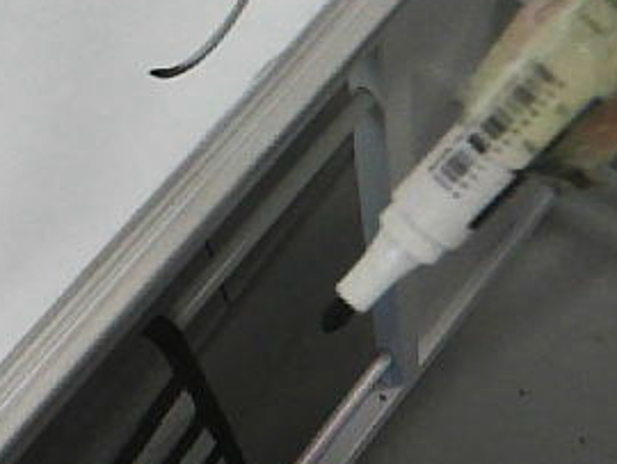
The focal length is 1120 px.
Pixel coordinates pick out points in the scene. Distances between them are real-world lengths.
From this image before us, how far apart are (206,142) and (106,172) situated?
0.036m

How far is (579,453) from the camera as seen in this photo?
3.858 ft

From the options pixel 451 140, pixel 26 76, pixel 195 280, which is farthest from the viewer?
pixel 195 280

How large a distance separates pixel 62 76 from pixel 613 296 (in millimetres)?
1035

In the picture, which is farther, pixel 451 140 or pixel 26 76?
pixel 26 76

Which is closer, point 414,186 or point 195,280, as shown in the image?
point 414,186

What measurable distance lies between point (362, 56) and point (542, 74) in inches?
8.13

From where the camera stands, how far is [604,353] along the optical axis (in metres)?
1.233

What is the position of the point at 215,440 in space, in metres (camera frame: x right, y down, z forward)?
(-0.043, 0.097, 0.518)

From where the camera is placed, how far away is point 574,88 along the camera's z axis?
17.5cm

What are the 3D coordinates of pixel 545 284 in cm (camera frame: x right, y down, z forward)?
(25.7, 5.9, 128.3)

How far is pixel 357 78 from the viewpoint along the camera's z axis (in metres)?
0.495

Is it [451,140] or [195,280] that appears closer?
[451,140]

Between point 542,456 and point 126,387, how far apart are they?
32.36 inches

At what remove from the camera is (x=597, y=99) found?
0.579ft

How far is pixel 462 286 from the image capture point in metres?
0.779

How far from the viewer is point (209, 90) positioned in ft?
1.141

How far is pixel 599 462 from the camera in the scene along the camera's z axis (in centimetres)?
116.9

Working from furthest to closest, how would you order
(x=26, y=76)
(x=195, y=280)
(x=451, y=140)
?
1. (x=195, y=280)
2. (x=26, y=76)
3. (x=451, y=140)

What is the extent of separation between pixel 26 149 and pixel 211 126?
62mm

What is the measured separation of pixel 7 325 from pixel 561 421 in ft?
3.159

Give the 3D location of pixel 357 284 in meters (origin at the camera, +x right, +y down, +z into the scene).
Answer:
(0.008, 0.009, 0.193)

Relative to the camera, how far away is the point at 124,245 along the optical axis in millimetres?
333
